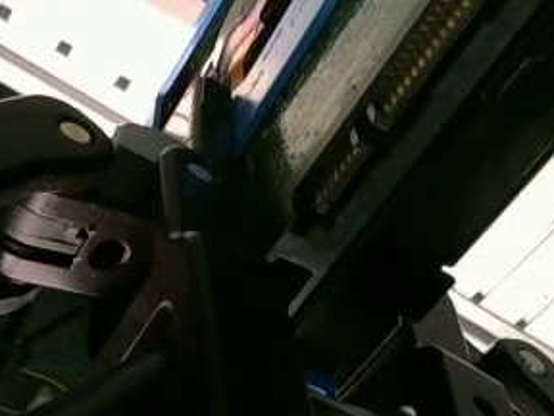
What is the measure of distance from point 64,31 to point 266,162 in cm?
34.3

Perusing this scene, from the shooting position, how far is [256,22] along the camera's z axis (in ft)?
0.559

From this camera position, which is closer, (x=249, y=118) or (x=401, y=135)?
(x=401, y=135)

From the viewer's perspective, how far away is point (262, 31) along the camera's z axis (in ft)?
0.542

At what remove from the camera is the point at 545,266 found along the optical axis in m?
0.525

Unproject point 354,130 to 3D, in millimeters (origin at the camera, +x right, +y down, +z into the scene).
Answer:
(11, -11, 112)

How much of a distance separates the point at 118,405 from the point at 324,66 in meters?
0.073

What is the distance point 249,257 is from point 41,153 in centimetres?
3.1

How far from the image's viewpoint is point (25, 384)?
162.5cm

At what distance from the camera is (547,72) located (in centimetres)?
10.1

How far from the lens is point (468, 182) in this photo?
0.109 m

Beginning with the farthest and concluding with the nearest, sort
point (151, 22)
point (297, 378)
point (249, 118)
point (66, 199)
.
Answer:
point (151, 22)
point (249, 118)
point (66, 199)
point (297, 378)

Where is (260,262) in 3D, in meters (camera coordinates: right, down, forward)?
(-0.002, 0.007, 0.101)

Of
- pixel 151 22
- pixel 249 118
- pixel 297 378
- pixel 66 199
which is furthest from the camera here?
pixel 151 22

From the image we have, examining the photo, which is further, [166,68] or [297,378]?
[166,68]

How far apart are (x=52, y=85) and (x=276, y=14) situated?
1.052ft

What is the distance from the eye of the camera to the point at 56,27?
0.437 m

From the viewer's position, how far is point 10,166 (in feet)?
0.312

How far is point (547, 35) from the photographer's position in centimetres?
9.9

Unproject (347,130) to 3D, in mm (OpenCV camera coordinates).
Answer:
(10, -11, 113)

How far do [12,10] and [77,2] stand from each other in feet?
0.130

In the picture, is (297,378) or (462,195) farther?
(462,195)

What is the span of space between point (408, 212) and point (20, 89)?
0.392 m
